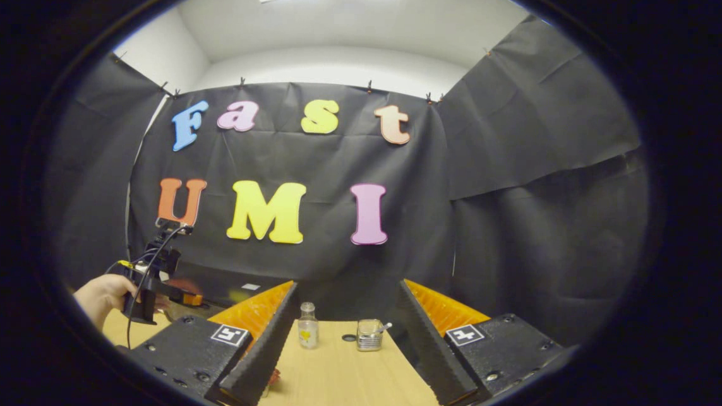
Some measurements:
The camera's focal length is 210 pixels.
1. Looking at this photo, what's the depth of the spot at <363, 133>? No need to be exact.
The spot at <363, 133> lies at roughly 992mm from the camera.
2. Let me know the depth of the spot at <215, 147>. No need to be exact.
The spot at <215, 147> sits 793mm from the camera.
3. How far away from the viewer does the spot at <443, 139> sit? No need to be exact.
Judging by eye, the spot at <443, 139> is 1050mm from the camera.
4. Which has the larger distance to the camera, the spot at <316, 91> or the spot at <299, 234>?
Seen from the camera, of the spot at <316, 91> and the spot at <299, 234> the further one is the spot at <316, 91>.
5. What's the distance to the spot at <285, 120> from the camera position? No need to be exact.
The camera sees the spot at <285, 120> at a depth of 919mm.
